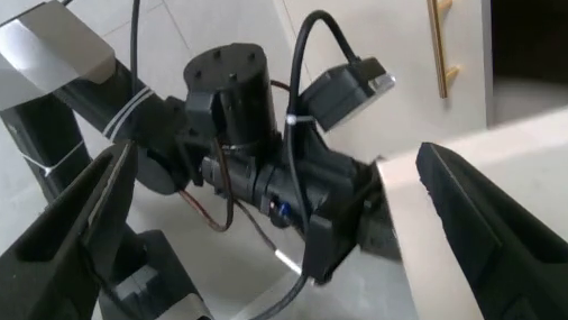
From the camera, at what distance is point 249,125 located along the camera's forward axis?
0.271 metres

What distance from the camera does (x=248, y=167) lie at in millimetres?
292

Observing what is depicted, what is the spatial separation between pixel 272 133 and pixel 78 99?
0.171 m

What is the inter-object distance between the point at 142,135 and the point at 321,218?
0.180m

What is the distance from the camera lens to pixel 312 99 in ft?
0.828

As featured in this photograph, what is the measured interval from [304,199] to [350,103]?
0.075 m

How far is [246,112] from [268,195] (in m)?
0.067

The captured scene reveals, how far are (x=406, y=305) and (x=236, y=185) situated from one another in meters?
0.779

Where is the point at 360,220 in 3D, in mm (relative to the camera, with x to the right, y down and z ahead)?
(52, 42, 259)

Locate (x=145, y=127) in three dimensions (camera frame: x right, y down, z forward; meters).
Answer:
(-0.124, -0.029, 0.319)

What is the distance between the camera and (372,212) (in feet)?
0.842

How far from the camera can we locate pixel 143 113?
1.057ft

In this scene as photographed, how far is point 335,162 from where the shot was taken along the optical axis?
0.270 meters

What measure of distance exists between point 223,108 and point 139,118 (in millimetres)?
107

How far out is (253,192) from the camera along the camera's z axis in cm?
29.3

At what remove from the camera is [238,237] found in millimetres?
968

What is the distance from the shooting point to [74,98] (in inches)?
11.97

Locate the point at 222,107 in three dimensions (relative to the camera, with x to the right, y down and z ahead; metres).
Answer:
(-0.043, -0.037, 0.256)
